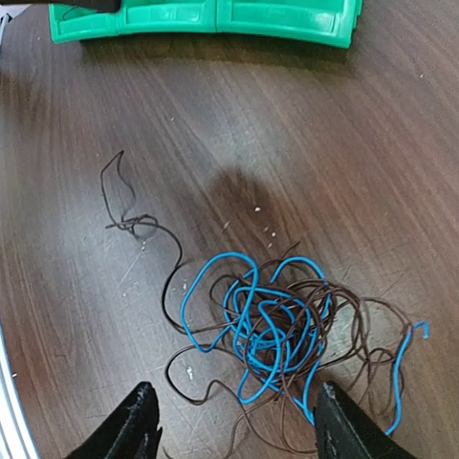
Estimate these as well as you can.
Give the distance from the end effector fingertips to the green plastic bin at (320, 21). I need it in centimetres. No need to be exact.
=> 27
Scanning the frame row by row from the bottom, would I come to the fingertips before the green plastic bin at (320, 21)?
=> yes
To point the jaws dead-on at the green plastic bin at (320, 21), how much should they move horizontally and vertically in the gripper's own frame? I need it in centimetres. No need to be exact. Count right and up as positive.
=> 7, 15
